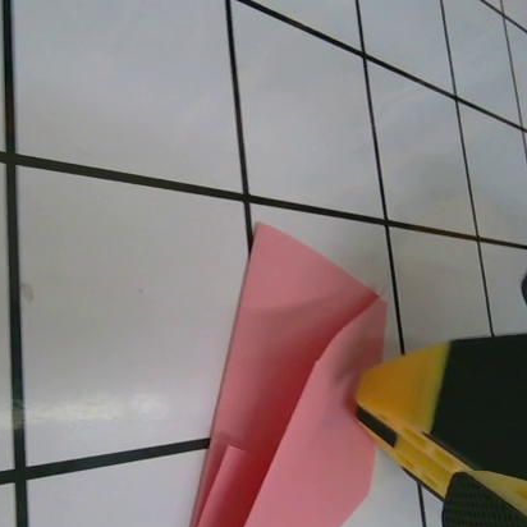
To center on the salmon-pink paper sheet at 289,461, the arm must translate right.
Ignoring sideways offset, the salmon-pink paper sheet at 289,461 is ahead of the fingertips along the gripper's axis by 4 inches.
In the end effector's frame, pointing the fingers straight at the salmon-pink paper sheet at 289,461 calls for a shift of 1 inch to the right and 3 inches down.
